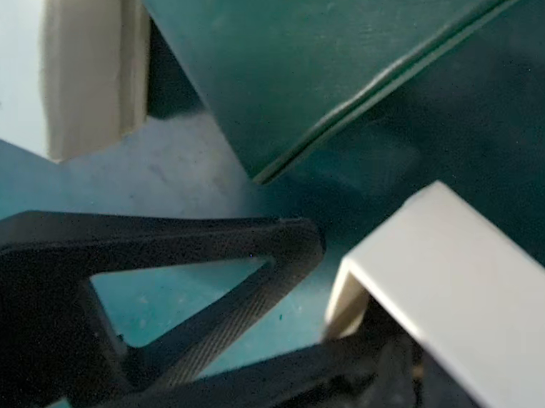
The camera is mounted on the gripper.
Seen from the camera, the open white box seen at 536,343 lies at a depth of 84 mm.
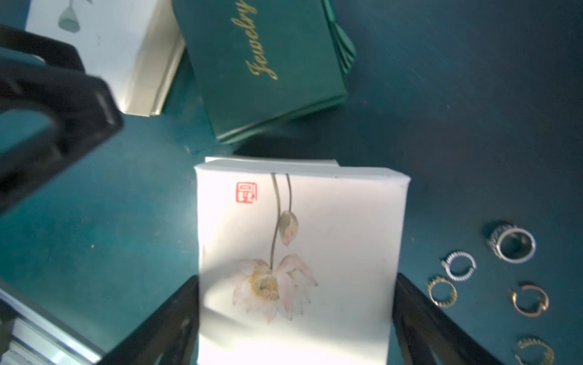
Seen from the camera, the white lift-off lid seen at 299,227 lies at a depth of 79 mm.
